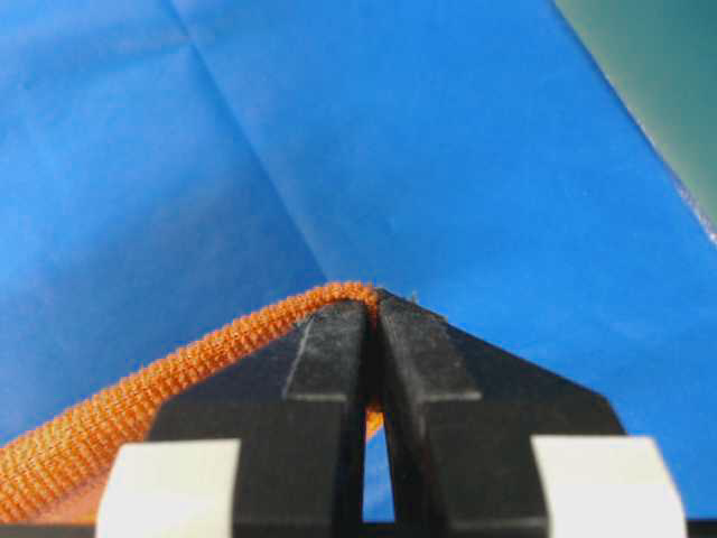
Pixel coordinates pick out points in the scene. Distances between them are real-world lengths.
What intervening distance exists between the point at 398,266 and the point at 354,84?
0.335 feet

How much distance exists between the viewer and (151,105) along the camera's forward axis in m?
0.373

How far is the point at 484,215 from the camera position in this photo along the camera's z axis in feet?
1.140

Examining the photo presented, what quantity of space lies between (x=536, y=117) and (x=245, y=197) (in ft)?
0.491

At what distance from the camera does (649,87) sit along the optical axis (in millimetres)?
362

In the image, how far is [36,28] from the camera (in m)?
0.388

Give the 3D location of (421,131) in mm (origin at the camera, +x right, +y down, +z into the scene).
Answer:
(34, -74, 364)

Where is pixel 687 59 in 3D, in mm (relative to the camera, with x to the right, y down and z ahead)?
(168, -110, 366)

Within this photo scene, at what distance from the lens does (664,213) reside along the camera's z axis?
0.343 metres

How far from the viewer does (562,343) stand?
0.326 meters

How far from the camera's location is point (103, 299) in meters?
0.339

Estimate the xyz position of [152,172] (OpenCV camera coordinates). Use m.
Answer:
(-0.099, -0.053, 0.360)

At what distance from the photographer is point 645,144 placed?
35.5 cm

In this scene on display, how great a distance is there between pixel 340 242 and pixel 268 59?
110 millimetres

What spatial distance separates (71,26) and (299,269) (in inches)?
7.39

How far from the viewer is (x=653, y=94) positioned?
36.0cm

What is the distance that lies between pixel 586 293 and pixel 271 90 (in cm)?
18.6

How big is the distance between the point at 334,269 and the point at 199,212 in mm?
72
